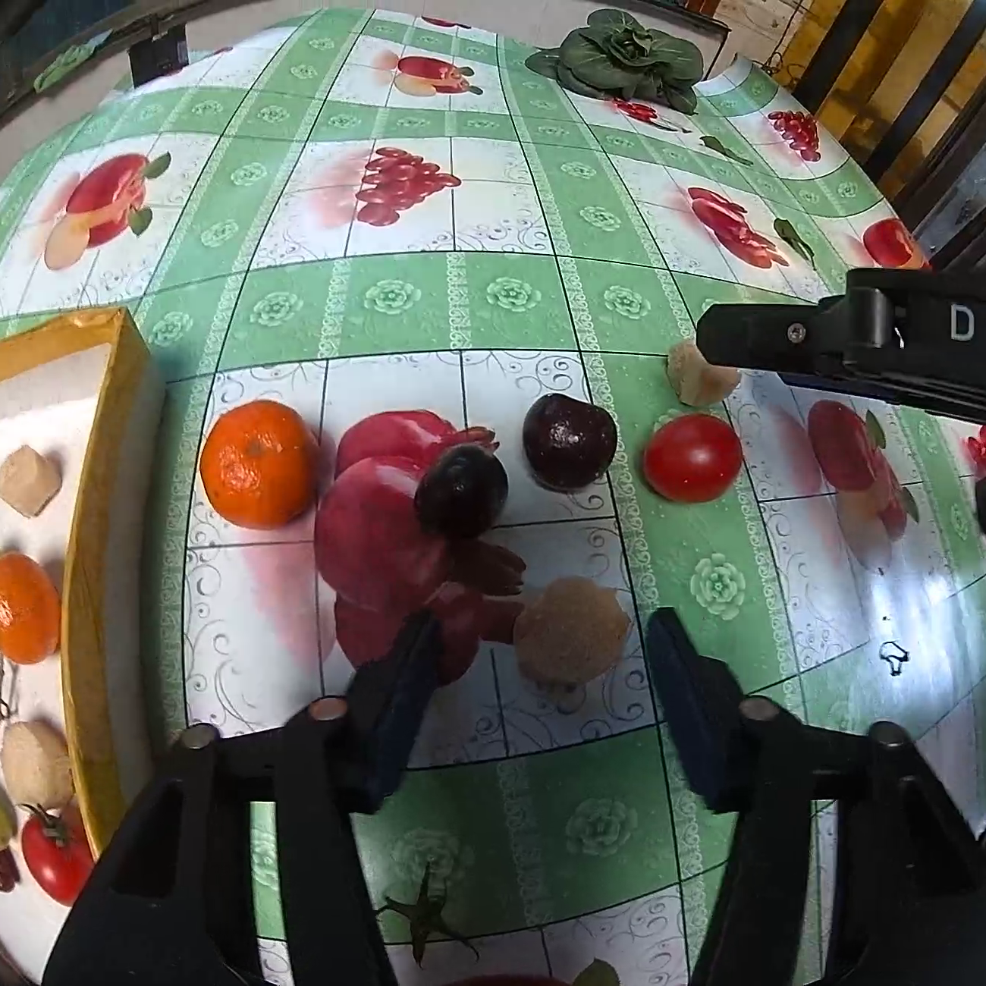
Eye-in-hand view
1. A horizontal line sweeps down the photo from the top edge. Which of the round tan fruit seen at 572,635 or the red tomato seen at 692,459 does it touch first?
The red tomato.
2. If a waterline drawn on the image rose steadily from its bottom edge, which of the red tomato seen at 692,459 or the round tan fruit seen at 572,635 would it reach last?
The red tomato.
